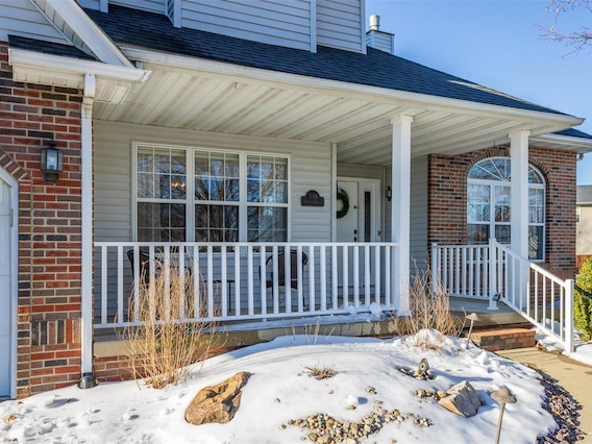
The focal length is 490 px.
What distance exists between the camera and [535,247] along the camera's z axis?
9.81 metres

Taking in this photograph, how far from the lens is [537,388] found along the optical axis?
465cm

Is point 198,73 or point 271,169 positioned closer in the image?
point 198,73

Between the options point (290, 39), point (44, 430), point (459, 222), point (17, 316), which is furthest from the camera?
point (459, 222)

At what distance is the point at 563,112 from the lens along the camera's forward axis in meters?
7.09

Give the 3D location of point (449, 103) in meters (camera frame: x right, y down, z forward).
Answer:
(1.90, -1.46, 5.98)

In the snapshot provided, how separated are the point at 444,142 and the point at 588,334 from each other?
350cm

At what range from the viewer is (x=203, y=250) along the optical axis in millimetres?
7268

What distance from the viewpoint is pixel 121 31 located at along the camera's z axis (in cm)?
545

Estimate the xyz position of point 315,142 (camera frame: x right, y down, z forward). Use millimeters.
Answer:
(319, -1314, 8027)

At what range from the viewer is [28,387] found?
4325 millimetres

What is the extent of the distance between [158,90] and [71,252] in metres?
2.00

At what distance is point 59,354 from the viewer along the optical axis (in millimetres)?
4443

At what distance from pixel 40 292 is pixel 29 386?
821 millimetres

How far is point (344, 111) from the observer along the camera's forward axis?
20.3 ft

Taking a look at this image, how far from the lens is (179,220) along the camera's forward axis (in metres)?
7.07

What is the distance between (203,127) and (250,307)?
2874 millimetres

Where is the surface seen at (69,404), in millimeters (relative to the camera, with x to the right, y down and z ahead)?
(-1896, 1531, 4107)

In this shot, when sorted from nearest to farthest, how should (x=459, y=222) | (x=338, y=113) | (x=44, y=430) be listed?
1. (x=44, y=430)
2. (x=338, y=113)
3. (x=459, y=222)

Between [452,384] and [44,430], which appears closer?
[44,430]

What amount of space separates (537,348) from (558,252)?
13.8 ft

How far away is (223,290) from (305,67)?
9.43 feet

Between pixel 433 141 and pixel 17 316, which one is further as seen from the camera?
pixel 433 141
